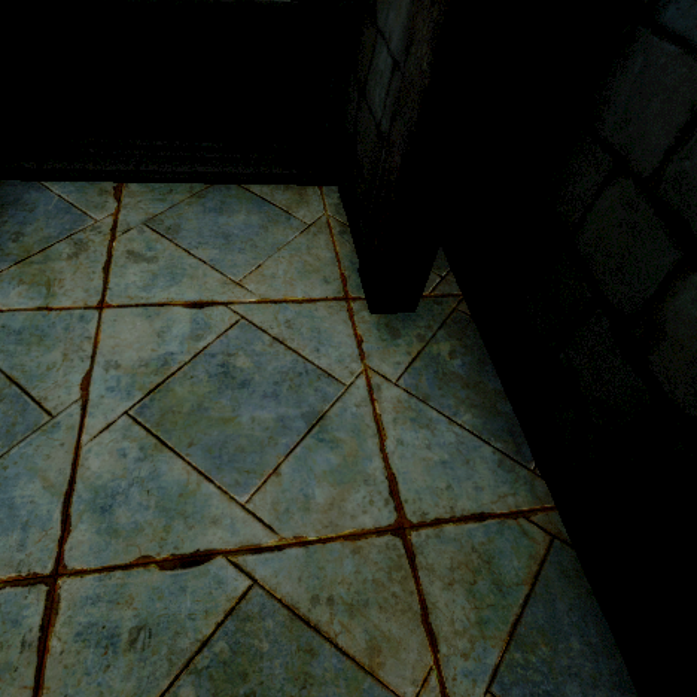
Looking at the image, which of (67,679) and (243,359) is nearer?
(67,679)

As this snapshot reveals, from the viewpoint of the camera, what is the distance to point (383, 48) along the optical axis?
2.13m

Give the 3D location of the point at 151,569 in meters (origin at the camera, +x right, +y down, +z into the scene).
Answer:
(-0.67, 0.75, 1.59)

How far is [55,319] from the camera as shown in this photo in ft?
7.13

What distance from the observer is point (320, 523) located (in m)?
1.78

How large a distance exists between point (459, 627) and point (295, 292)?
65.4 inches

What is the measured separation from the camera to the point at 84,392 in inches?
77.5

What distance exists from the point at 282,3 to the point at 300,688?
297 cm

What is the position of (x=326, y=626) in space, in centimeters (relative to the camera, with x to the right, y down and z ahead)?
(-7, 92, 157)

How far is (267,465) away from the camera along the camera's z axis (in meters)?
1.89

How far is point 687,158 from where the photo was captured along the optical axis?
1329mm

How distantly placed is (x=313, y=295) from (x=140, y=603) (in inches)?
61.4

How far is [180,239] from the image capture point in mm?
2629

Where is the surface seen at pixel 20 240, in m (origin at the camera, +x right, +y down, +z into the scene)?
(-1.70, -0.56, 2.45)

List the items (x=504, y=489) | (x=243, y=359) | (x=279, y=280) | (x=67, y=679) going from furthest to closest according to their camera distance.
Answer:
(x=279, y=280)
(x=243, y=359)
(x=504, y=489)
(x=67, y=679)

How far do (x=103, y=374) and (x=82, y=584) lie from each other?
85 cm

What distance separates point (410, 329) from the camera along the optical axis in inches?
96.5

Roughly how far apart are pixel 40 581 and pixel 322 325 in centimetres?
151

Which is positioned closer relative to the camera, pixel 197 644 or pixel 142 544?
pixel 197 644

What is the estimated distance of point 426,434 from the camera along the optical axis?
2.08 meters

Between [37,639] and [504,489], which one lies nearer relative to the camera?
[37,639]

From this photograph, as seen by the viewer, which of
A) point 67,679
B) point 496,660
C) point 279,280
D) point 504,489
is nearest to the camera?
point 67,679

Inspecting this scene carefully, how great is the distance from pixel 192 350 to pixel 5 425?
771mm
